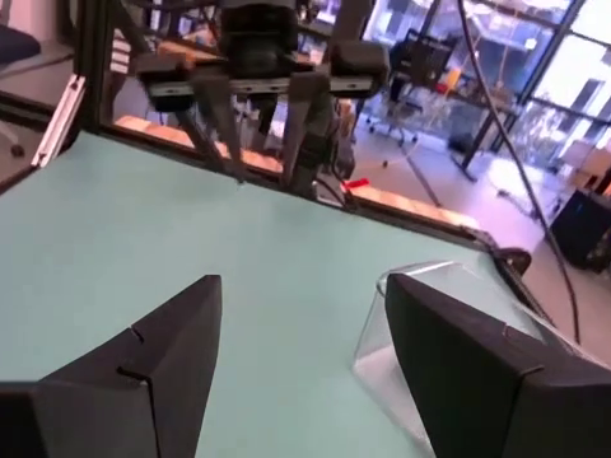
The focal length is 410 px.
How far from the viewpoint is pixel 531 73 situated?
427.8cm

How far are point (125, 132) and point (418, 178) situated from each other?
10.509ft

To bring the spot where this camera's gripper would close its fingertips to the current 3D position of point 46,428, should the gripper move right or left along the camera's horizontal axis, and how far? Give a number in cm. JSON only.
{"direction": "left", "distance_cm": 2.5}

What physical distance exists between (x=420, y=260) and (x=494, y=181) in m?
4.01

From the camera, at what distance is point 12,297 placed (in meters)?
0.35

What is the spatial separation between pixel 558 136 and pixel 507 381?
514.9 cm

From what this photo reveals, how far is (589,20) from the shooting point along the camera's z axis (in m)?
4.08

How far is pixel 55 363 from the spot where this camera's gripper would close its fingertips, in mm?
295

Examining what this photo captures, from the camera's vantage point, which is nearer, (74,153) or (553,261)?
(74,153)

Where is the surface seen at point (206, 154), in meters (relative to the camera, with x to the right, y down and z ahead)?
(-0.161, -0.121, 0.665)

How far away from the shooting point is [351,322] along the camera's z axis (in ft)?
1.54

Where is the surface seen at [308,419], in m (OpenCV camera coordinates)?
(0.002, 0.157, 0.345)

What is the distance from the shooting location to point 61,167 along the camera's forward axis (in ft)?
1.80

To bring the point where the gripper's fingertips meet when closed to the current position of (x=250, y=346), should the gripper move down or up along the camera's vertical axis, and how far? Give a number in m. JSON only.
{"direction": "down", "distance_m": 0.093}

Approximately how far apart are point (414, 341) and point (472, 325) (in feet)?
0.06

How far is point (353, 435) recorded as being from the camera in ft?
1.14

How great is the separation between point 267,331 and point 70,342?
0.18 meters

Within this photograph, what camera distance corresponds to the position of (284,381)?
1.217ft

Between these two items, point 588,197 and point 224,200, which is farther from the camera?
point 588,197

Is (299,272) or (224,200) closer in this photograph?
(299,272)

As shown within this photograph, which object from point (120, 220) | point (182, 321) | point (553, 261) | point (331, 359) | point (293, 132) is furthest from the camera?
point (553, 261)

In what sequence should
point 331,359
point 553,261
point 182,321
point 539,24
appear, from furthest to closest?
point 539,24
point 553,261
point 331,359
point 182,321

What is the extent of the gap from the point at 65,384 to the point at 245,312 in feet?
1.30

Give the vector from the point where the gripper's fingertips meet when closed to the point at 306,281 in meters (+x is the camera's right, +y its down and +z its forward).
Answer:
(-0.003, 0.046, 0.396)

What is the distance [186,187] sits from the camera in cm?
60.7

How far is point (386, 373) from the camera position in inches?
16.57

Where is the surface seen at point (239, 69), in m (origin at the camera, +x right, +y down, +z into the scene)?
(-0.047, -0.113, 0.290)
